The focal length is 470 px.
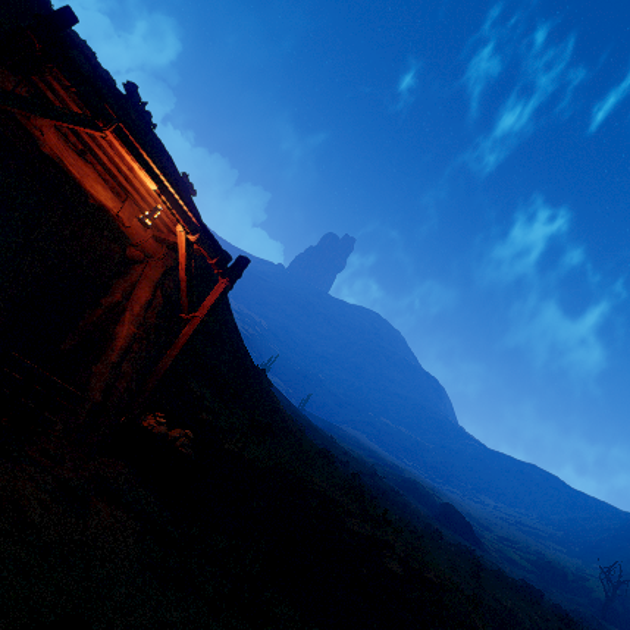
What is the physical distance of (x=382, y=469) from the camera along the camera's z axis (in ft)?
200

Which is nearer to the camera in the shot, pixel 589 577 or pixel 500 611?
pixel 500 611

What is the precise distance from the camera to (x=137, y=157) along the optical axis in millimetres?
8028

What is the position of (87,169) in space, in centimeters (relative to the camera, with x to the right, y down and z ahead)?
(-430, -272, 974)

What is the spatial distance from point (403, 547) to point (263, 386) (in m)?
7.86

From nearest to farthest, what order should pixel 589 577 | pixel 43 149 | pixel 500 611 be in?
pixel 43 149 → pixel 500 611 → pixel 589 577

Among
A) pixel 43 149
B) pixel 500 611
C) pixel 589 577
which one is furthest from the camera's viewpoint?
pixel 589 577

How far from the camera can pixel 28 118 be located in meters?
8.75

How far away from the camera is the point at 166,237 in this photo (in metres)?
10.8

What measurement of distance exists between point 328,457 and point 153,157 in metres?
11.3

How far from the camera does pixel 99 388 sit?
937cm

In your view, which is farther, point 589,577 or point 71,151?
point 589,577

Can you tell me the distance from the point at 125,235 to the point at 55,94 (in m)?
3.40

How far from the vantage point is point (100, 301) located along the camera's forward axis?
10893mm

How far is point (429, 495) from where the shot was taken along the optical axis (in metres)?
58.0

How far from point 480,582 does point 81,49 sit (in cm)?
2185

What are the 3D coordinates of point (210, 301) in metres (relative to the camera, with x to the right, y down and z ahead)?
(-2.07, -0.21, 9.82)

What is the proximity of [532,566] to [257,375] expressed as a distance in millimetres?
56591

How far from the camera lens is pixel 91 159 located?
32.7 ft

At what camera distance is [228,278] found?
9922mm

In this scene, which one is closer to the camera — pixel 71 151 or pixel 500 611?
pixel 71 151

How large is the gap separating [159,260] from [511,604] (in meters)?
18.3

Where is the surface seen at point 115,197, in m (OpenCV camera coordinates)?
(-4.01, -2.32, 10.25)
